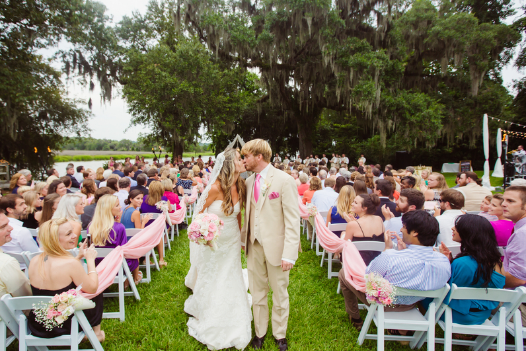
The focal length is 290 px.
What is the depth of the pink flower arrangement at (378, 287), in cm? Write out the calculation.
Endpoints: (379, 275), (379, 304)
True span ~ 22.2 cm
Span in the image = 304 - 275 = 29 px
Distance from the camera = focal length * true span / span in the image = 290 * 22.2 / 29 = 222.0 cm
